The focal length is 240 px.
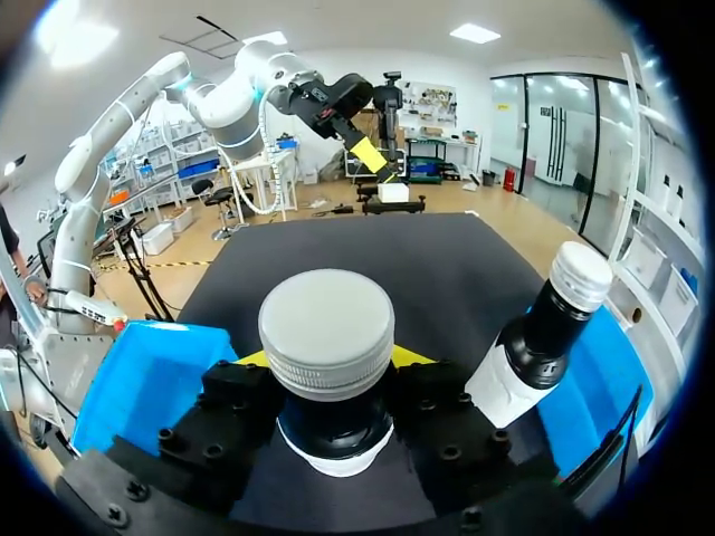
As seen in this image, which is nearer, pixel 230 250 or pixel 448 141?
pixel 230 250

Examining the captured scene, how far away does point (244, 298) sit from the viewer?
0.361 meters

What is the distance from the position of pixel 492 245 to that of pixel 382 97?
6.985 ft

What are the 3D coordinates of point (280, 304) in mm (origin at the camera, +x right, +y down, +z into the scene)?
(-22, 15, 79)

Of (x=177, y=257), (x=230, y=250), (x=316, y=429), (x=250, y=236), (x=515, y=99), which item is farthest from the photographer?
(x=515, y=99)

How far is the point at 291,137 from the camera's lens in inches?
130.24

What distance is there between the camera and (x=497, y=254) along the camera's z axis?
0.435 metres

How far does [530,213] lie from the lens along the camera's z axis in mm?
2508

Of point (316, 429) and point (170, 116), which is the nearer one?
point (316, 429)

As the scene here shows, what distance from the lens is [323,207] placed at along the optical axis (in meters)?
2.803

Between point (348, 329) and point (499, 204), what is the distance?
3567 millimetres

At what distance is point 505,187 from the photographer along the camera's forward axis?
337.0 cm

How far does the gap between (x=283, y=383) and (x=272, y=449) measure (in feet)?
0.566

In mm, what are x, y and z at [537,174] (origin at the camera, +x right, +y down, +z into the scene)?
(3167, -1418, 2700)

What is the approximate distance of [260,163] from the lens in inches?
73.19

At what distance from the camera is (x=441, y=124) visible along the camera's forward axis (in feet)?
11.716

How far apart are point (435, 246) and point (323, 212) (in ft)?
7.571

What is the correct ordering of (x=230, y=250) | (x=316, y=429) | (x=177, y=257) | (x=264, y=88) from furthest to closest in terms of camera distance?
(x=177, y=257) → (x=230, y=250) → (x=264, y=88) → (x=316, y=429)

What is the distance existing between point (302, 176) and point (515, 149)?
390.8 cm

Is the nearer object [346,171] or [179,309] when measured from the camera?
[179,309]

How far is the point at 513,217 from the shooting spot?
2.408 meters

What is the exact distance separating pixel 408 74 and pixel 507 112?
1.983 m

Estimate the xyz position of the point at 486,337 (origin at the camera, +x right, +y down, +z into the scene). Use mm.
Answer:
(193, 104, 267)
